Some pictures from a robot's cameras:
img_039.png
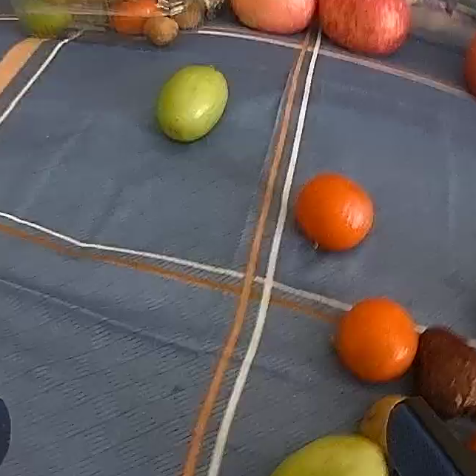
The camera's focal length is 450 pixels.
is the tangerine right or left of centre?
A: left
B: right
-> B
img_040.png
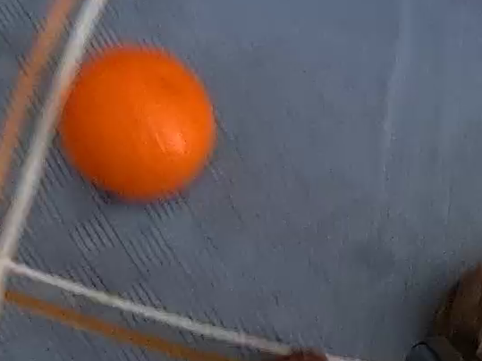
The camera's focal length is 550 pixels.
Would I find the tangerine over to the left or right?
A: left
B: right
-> A
